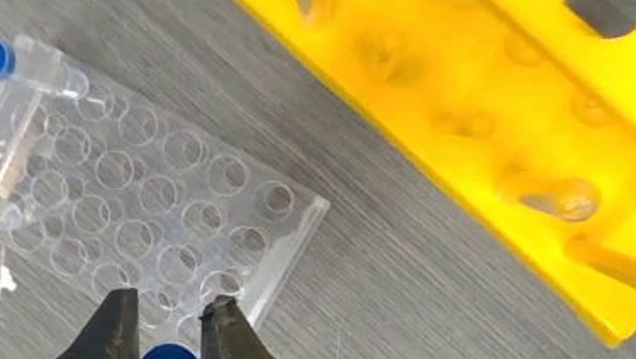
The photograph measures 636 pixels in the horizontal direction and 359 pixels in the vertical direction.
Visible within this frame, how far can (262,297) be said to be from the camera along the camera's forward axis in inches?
10.96

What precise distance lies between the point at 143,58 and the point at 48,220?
7.9 centimetres

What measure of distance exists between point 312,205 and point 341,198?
12 mm

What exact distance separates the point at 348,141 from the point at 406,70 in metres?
0.036

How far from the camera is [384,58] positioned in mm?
281

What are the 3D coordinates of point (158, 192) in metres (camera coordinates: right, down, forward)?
(-0.065, 0.005, 0.292)

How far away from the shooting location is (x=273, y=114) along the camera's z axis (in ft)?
0.975

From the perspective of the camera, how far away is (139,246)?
0.291 m

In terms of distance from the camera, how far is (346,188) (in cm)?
29.7

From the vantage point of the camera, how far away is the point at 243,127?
298 millimetres

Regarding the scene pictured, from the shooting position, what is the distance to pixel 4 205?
0.962 ft

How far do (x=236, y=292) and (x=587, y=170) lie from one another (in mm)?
134

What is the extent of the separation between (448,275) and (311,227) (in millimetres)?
56

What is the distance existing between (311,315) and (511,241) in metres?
0.081

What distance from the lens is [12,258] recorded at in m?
0.300

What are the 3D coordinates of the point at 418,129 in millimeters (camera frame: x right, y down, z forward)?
(35, -18, 282)

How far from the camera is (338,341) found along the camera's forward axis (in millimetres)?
298

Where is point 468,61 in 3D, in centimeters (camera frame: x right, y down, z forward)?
(5.3, -4.2, 28.2)
